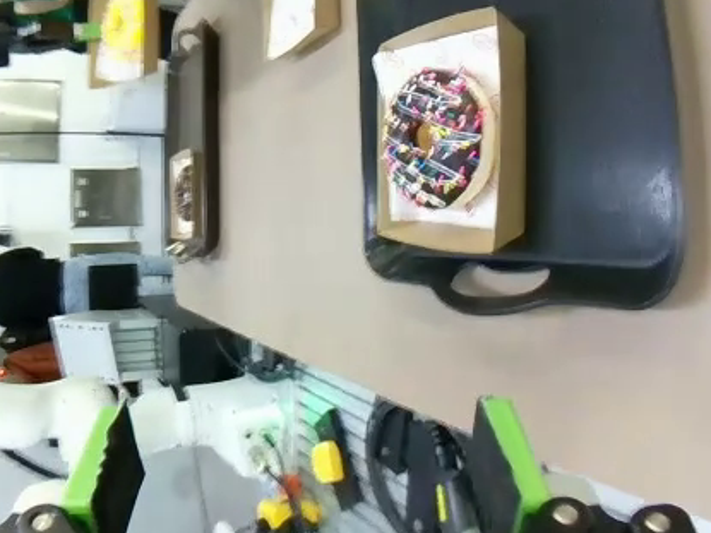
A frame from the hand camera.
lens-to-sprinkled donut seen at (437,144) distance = 15.3 inches.
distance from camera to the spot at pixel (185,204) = 38.2 inches.
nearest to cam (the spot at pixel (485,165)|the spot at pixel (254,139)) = The spot at pixel (485,165).
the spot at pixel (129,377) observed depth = 80.3 inches.
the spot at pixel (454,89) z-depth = 14.9 inches.
